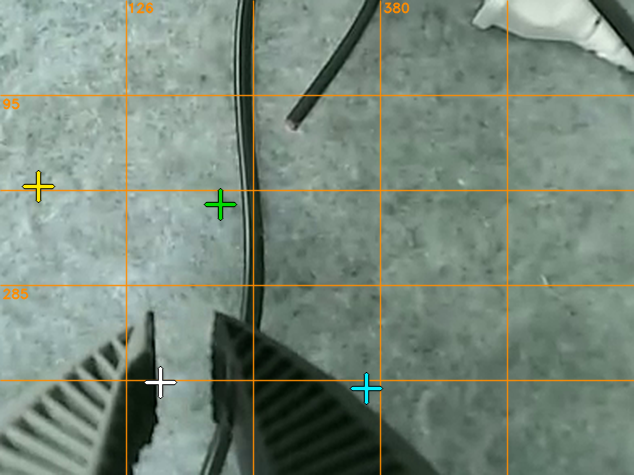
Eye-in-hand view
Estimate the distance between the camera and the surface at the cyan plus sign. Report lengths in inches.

6.1

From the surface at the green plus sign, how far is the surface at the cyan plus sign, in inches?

2.0

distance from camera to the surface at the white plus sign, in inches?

6.1

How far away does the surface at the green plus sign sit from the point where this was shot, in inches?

6.4

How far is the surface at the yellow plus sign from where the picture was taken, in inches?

6.4

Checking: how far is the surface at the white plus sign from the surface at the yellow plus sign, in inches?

2.1

